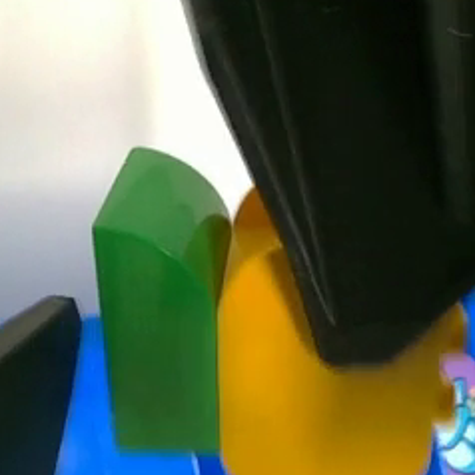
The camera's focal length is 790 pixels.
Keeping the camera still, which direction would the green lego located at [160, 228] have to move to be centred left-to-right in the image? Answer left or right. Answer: right
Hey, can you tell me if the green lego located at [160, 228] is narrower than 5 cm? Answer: yes
